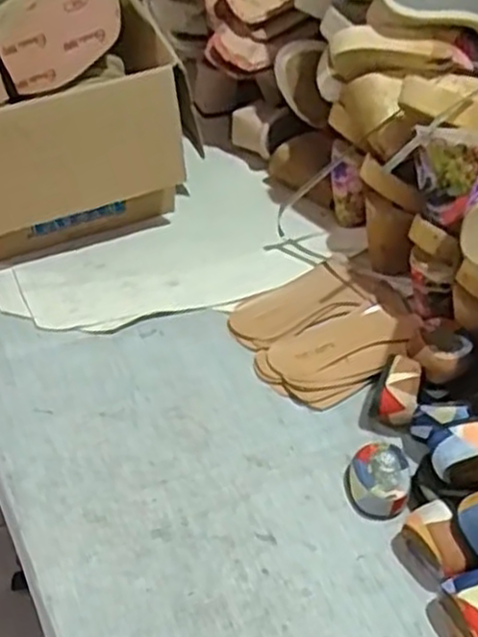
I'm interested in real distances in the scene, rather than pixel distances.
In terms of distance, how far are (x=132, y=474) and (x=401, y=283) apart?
0.363m

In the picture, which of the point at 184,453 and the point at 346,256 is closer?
the point at 184,453

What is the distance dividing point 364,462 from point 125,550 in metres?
0.222

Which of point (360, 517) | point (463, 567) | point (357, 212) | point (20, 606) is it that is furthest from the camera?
point (20, 606)

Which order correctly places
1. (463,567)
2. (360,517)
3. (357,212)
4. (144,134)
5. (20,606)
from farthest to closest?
(20,606) → (357,212) → (144,134) → (360,517) → (463,567)

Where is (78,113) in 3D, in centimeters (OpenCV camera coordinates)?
(-15.9, -19.9, 75.6)

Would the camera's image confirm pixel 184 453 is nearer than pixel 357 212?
Yes

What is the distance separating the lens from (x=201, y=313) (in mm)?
802

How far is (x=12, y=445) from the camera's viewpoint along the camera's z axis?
659 mm

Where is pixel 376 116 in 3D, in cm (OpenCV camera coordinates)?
(12.9, -18.9, 76.9)

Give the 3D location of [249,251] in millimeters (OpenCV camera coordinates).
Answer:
(10, -73, 862)

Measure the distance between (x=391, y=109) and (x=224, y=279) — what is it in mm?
231

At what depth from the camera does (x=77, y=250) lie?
2.838 ft

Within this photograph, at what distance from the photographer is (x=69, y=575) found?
22.83 inches

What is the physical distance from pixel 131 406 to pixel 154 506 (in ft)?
0.382

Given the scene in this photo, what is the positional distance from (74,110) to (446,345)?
423 millimetres

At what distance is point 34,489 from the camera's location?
0.632 m

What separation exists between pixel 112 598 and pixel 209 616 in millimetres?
81

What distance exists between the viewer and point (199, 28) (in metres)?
1.111

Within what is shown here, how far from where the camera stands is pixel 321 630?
566 millimetres

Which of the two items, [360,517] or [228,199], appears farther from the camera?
[228,199]

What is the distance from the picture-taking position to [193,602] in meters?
0.575

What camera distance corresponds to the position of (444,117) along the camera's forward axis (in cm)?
68.5
